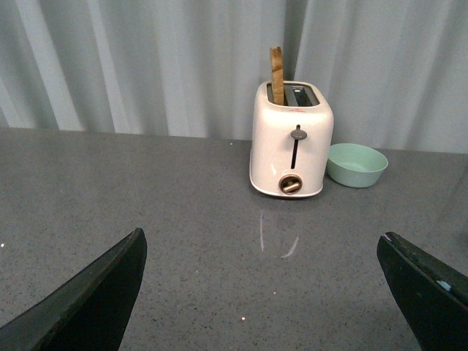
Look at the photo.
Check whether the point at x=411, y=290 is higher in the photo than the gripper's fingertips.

No.

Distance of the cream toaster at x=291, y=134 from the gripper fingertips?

35.8 cm.

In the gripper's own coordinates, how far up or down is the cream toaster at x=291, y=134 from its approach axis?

Down 9.2 cm.

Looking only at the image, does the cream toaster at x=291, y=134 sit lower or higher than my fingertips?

Higher.

